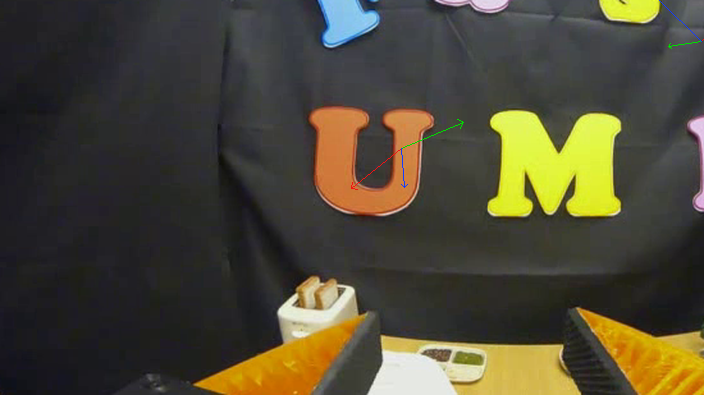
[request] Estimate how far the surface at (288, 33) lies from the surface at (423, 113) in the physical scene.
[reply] 17.8 inches.
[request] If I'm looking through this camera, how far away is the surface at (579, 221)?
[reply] 34.1 inches.
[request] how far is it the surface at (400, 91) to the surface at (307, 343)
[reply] 36.6 inches.
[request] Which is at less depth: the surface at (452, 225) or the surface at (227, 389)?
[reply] The surface at (227, 389).
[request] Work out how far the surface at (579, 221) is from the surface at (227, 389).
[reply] 37.6 inches.
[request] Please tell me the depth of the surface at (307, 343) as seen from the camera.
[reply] 5.3 inches.
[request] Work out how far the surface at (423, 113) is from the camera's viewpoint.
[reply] 38.1 inches.
